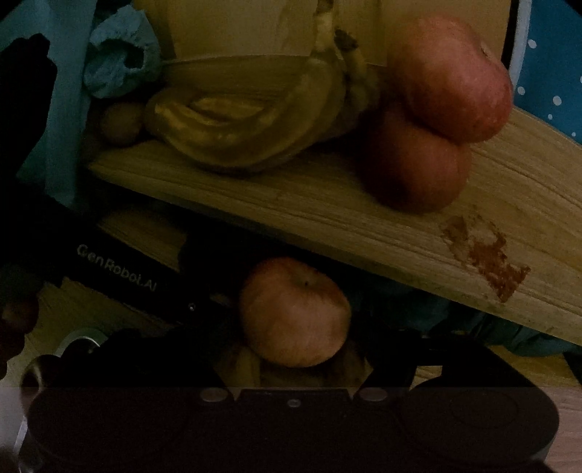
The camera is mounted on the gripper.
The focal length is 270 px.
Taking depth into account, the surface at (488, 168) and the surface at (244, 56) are 8 inches apart.
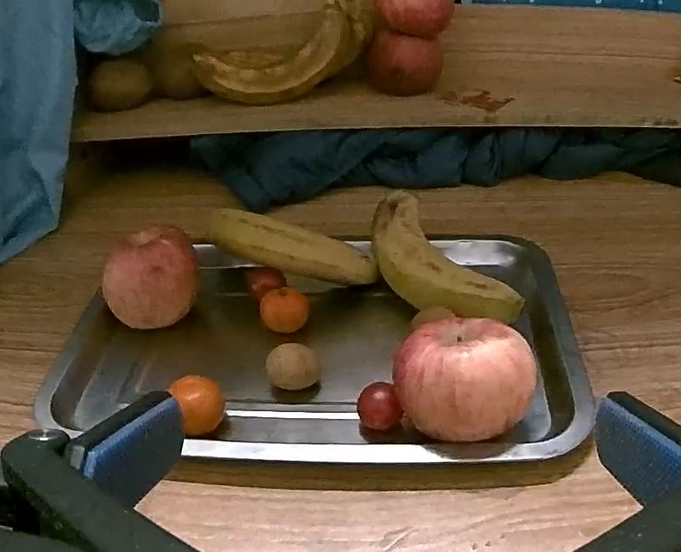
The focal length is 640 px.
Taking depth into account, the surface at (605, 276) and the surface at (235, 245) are 10 inches apart.
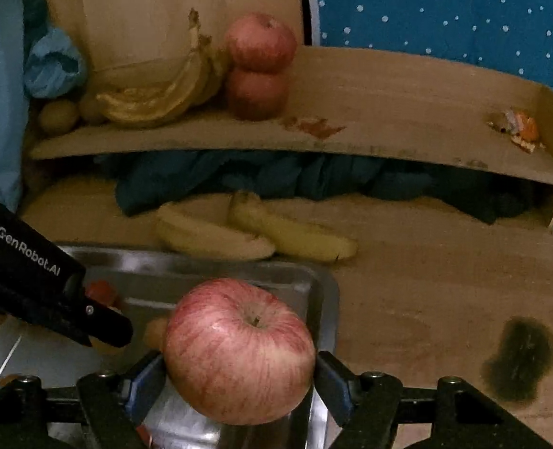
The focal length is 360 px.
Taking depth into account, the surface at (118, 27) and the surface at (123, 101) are 5 inches apart.
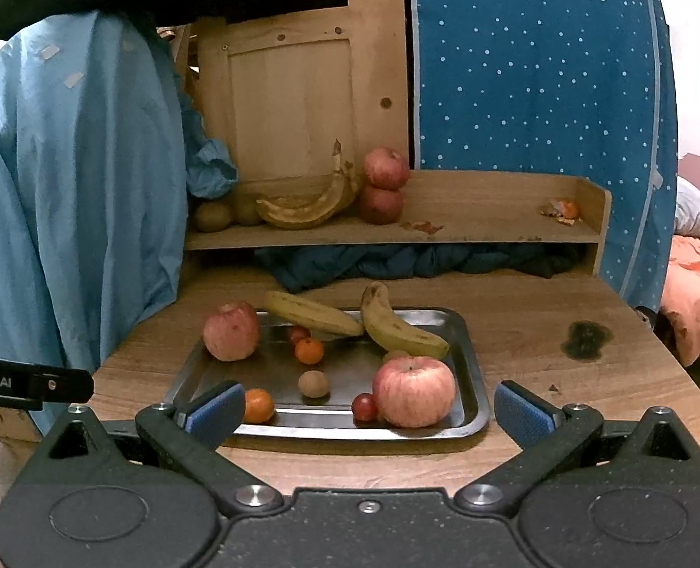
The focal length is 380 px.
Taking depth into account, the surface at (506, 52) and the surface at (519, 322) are 16 inches apart.
